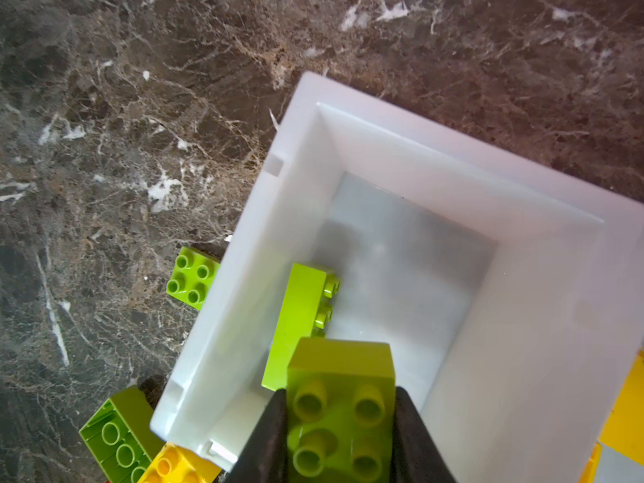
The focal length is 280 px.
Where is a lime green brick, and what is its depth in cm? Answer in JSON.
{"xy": [191, 280], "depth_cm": 18.3}
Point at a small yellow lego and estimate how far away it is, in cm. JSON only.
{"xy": [177, 466], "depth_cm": 14.7}
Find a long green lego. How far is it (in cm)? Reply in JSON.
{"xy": [340, 375], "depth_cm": 7.8}
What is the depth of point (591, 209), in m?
0.084
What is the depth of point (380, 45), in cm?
17.8
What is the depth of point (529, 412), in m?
0.085
